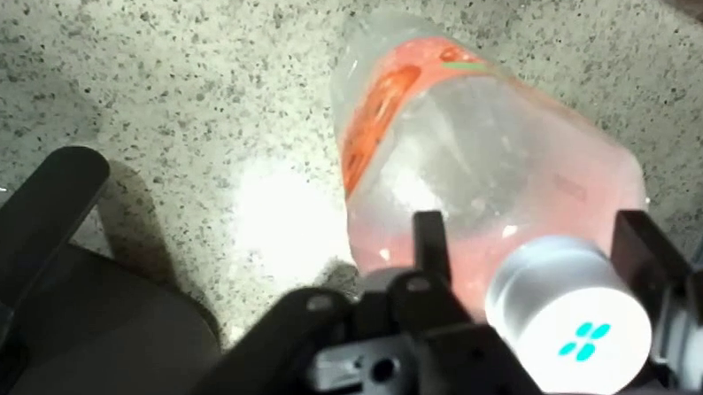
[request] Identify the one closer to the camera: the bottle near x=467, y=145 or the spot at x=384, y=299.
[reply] The spot at x=384, y=299, by the look of it.
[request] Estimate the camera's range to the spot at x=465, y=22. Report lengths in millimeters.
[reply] Close to 414 millimeters.
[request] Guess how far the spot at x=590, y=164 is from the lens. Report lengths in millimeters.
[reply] Looks like 177 millimeters.
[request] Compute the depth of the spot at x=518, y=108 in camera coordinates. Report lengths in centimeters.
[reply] 18.3 centimeters or so.
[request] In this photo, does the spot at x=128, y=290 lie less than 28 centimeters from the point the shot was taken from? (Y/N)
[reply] N
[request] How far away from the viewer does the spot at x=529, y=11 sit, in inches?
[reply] Somewhere near 16.3 inches.
